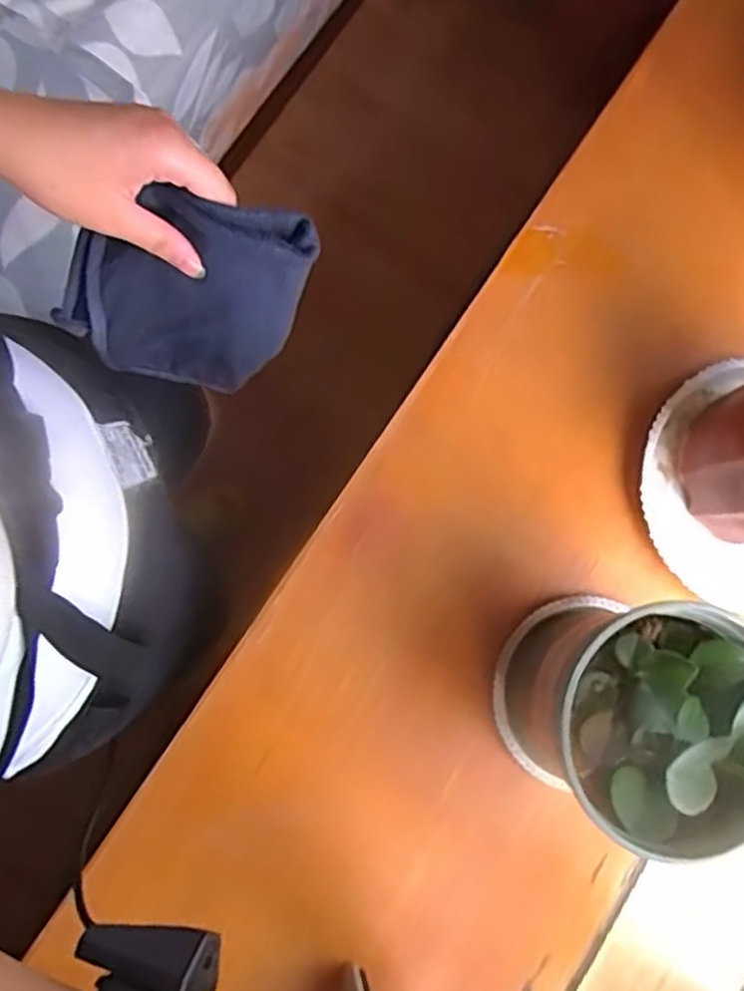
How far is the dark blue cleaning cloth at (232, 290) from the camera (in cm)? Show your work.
Endpoints: (71, 259), (298, 310)
Actual span: about 15.0 cm
Span in pixels = sqrt((298 - 71)^2 + (310 - 259)^2) = 233 px
Focal length: about 780 px
Depth = focal length * actual span / span in pixels = 780 * 15.0 / 233 = 50.2 cm
